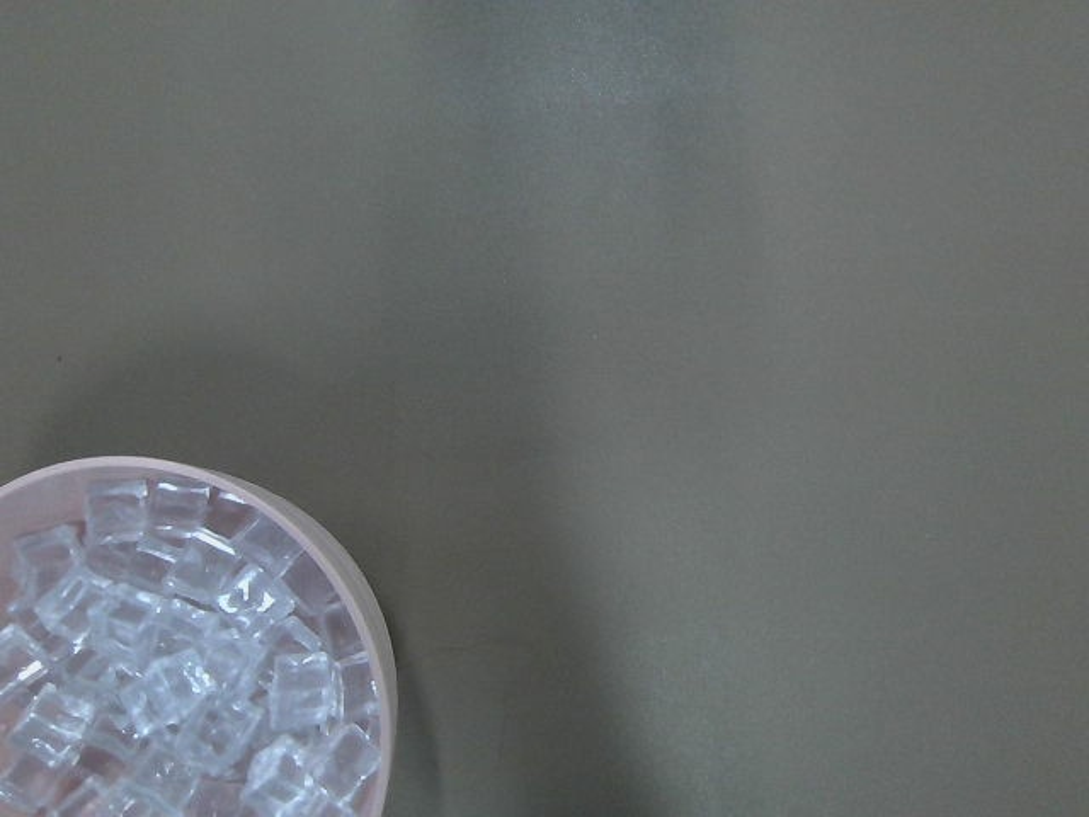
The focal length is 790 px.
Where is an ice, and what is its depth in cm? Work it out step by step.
Position in the image: (303, 693)
Opposite edges: (304, 656), (304, 727)
Size in the image = 727 - 656 = 71 px
Real size ≈ 2.9 cm
Distance from the camera = focal length × real size / size in the image = 790 × 2.9 / 71 = 32.3 cm
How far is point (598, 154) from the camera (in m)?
0.368
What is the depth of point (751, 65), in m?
0.362
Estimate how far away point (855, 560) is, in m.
0.360
